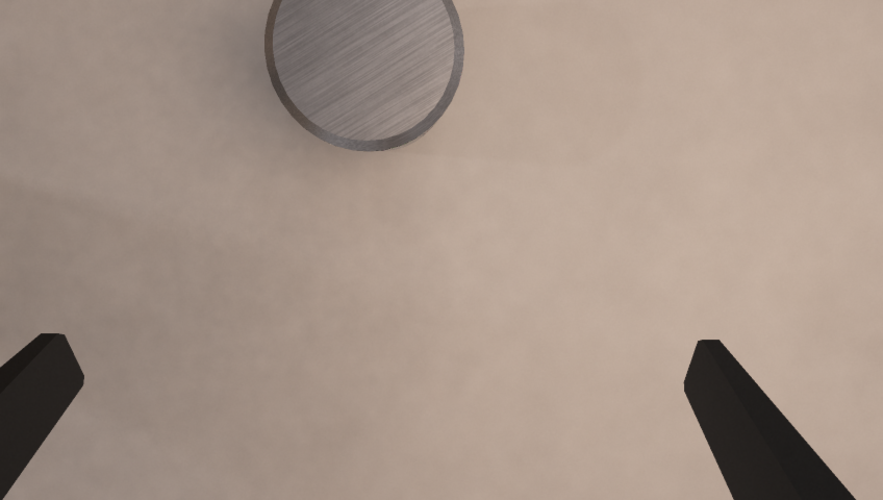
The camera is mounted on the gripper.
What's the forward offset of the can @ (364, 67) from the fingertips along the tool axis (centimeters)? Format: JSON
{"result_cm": 13.9}

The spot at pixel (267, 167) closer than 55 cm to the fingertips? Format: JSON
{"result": true}

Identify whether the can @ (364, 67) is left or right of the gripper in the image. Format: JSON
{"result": "left"}

